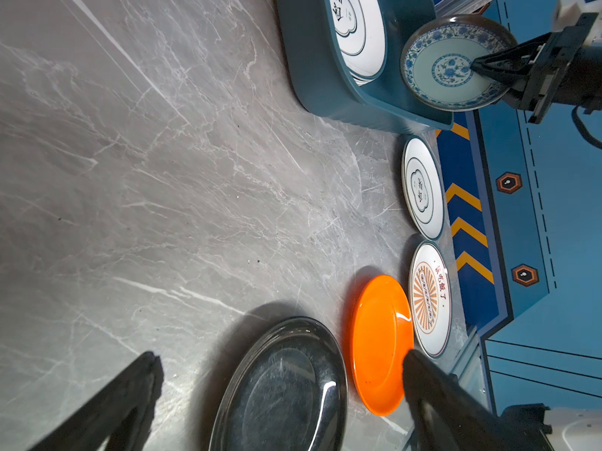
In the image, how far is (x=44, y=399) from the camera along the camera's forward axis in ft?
0.39

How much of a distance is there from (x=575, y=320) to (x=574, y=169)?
0.941 ft

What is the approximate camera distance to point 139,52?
16.7cm

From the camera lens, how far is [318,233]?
28.3 cm

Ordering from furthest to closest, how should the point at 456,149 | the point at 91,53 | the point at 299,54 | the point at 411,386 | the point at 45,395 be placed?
1. the point at 456,149
2. the point at 299,54
3. the point at 91,53
4. the point at 45,395
5. the point at 411,386

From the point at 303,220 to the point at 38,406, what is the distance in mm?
219

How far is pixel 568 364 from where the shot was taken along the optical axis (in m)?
0.58

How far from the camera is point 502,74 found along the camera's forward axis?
0.34m

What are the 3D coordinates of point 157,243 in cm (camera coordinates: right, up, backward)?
(-9.7, -1.1, -16.4)

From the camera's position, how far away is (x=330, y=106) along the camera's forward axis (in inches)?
10.35

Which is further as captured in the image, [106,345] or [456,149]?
[456,149]

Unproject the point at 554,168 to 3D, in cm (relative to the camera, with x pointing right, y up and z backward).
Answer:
(52.2, 11.0, -56.5)

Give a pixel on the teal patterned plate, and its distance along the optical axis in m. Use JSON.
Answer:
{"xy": [434, 74], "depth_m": 0.397}

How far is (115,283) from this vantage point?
0.14m

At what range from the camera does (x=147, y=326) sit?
0.15m

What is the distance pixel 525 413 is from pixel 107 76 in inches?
23.18

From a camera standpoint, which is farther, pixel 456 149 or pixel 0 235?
pixel 456 149

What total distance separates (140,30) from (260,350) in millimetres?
238
